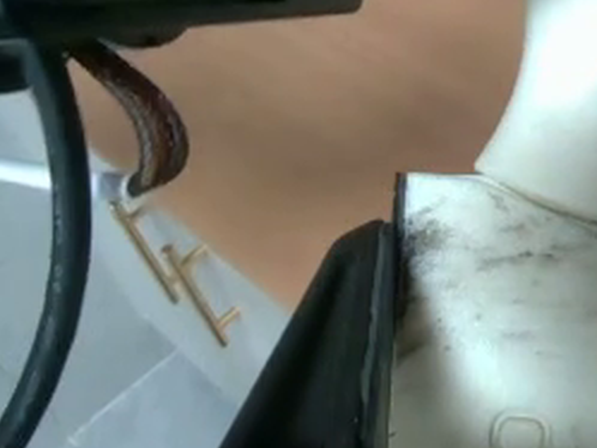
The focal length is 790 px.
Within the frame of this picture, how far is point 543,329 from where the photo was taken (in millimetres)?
132

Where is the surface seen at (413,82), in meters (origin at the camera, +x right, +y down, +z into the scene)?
(0.098, -0.119, 0.664)

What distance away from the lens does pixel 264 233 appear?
1.933 ft

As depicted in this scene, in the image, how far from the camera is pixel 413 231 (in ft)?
0.482

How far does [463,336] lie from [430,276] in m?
0.014

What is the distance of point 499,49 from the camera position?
0.666 m

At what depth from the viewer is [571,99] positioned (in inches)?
5.68

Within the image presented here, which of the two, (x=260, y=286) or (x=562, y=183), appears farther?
(x=260, y=286)

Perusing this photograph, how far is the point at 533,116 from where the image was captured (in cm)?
14.7

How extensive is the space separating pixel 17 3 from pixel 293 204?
45.5cm

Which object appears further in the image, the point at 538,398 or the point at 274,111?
the point at 274,111

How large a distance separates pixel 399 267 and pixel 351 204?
444mm

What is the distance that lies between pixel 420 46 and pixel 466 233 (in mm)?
578

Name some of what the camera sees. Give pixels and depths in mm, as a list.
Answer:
- spatula (523,401): 128 mm

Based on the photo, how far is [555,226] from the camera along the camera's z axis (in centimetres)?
14.1

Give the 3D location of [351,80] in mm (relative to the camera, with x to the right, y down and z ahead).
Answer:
(47, -122, 685)

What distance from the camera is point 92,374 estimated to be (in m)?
1.417
